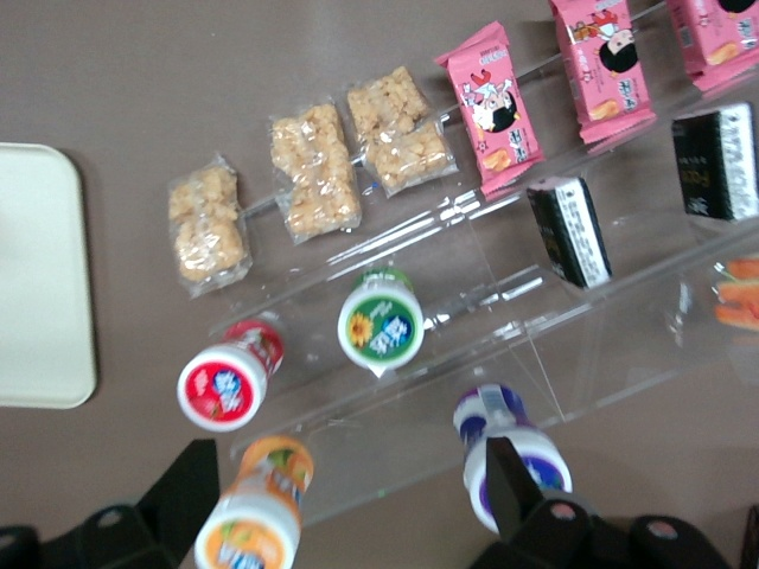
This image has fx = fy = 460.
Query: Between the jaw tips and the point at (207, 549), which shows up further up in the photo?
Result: The jaw tips
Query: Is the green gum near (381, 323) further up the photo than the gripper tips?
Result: Yes
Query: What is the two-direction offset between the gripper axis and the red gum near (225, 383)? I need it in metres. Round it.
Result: 0.09 m left, 0.03 m down
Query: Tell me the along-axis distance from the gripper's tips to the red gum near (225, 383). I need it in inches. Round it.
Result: About 5 in
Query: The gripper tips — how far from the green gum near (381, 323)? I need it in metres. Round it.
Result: About 0.14 m
